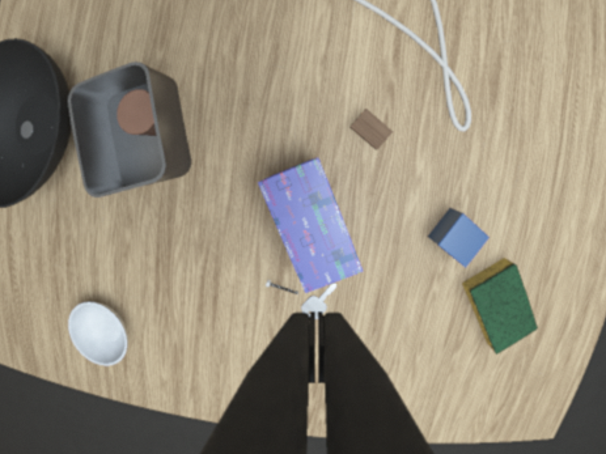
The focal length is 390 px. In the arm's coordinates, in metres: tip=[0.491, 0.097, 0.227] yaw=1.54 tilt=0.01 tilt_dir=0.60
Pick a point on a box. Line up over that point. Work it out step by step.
Box: at (310, 225)
Where the gripper would land: (314, 223)
Error right in the image ≈ -0.004 m
Error up in the image ≈ -0.001 m
Image right, in the arm's axes = (cos(yaw), sin(yaw)) = (cos(1.54), sin(1.54)) = (0.031, 1.000)
Image up, in the arm's axes = (-sin(yaw), cos(yaw)) = (-1.000, 0.031)
Move = error right × image right + error up × image up = -0.004 × (0.031, 1.000) + (-0.001) × (-1.000, 0.031) = (0.001, -0.004) m
Target = tip + move = (0.491, 0.097) + (0.001, -0.004) = (0.492, 0.093) m
Length of the move = √(0.001² + (-0.004)²) = 0.004 m
Lined up before moving (within 0.02 m)? 0.004 < 0.02, so yes
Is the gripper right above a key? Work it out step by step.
Key: at (317, 302)
Where the gripper would land: (314, 223)
Error right in the image ≈ 0.002 m
Error up in the image ≈ -0.108 m
Image right, in the arm's axes = (cos(yaw), sin(yaw)) = (cos(1.54), sin(1.54)) = (0.031, 1.000)
Image up, in the arm's axes = (-sin(yaw), cos(yaw)) = (-1.000, 0.031)
Move = error right × image right + error up × image up = 0.002 × (0.031, 1.000) + (-0.108) × (-1.000, 0.031) = (0.108, -0.001) m
Target = tip + move = (0.491, 0.097) + (0.108, -0.001) = (0.599, 0.096) m
Length of the move = √(0.108² + (-0.001)²) = 0.108 m
Lined up (within 0.02 m)? 0.108 ≥ 0.02, so no
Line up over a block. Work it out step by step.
Block: at (371, 128)
Where the gripper would land: (314, 223)
Error right in the image ≈ 0.060 m
Error up in the image ≈ 0.090 m
Image right, in the arm's axes = (cos(yaw), sin(yaw)) = (cos(1.54), sin(1.54)) = (0.031, 1.000)
Image up, in the arm's axes = (-sin(yaw), cos(yaw)) = (-1.000, 0.031)
Move = error right × image right + error up × image up = 0.060 × (0.031, 1.000) + 0.090 × (-1.000, 0.031) = (-0.088, 0.063) m
Target = tip + move = (0.491, 0.097) + (-0.088, 0.063) = (0.403, 0.160) m
Length of the move = √((-0.088)² + 0.063²) = 0.108 m
Lined up before moving (within 0.02 m)? 0.108 ≥ 0.02, so no
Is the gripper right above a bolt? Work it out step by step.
Bolt: at (279, 287)
Where the gripper would land: (314, 223)
Error right in the image ≈ -0.041 m
Error up in the image ≈ -0.087 m
Image right, in the arm's axes = (cos(yaw), sin(yaw)) = (cos(1.54), sin(1.54)) = (0.031, 1.000)
Image up, in the arm's axes = (-sin(yaw), cos(yaw)) = (-1.000, 0.031)
Move = error right × image right + error up × image up = -0.041 × (0.031, 1.000) + (-0.087) × (-1.000, 0.031) = (0.086, -0.044) m
Target = tip + move = (0.491, 0.097) + (0.086, -0.044) = (0.577, 0.053) m
Length of the move = √(0.086² + (-0.044)²) = 0.097 m
Lined up (within 0.02 m)? 0.097 ≥ 0.02, so no
